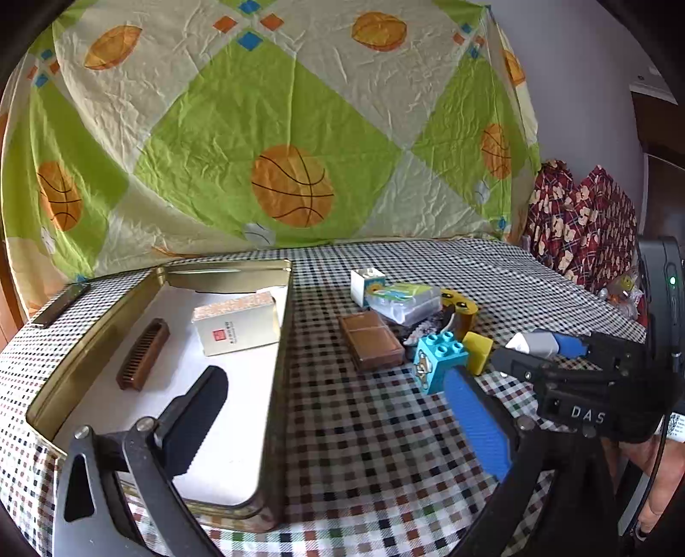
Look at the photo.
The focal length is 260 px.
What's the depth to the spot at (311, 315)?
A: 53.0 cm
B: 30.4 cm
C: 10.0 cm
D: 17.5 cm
B: 30.4 cm
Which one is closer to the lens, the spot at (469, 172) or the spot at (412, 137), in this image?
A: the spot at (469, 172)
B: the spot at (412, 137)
B: the spot at (412, 137)
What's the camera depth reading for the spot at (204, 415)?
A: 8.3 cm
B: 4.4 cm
A: 8.3 cm
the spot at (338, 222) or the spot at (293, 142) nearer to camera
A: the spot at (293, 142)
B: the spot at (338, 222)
A: the spot at (293, 142)
